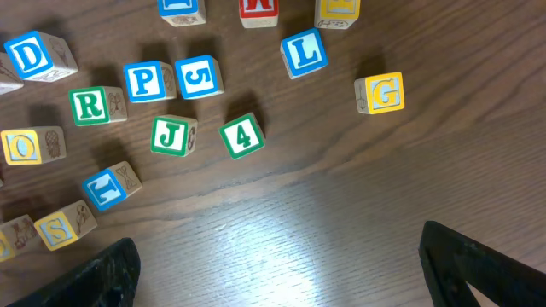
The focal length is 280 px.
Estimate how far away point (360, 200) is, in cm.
27.2
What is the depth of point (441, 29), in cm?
24.3
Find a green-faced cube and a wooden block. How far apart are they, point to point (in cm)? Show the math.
Green-faced cube: at (97, 102), depth ≈ 22.4 cm
Wooden block: at (35, 146), depth ≈ 23.0 cm
Offset in the image plane ≈ 6.7 cm
Depth offset = 23.0 - 22.4 = 0.6 cm
Straight-line distance = √(offset in the image plane² + depth offset²) = √(6.7² + 0.6²) = 6.7 cm
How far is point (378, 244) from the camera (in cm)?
28.0
